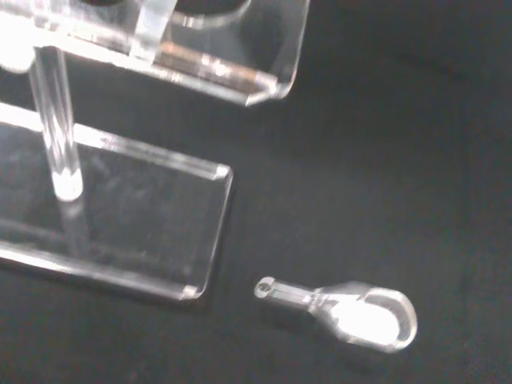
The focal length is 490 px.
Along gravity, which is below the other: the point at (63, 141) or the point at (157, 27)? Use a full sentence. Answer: The one that's lower is the point at (63, 141).
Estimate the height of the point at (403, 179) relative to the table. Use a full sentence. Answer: The point at (403, 179) is 0 mm above the table.
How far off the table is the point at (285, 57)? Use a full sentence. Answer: Relative to the table, the height of the point at (285, 57) is 188 mm.
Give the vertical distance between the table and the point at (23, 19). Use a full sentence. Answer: Relative to the table, the height of the point at (23, 19) is 179 mm.
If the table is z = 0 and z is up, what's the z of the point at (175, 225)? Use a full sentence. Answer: Relative to the table, the height of the point at (175, 225) is 0 mm.
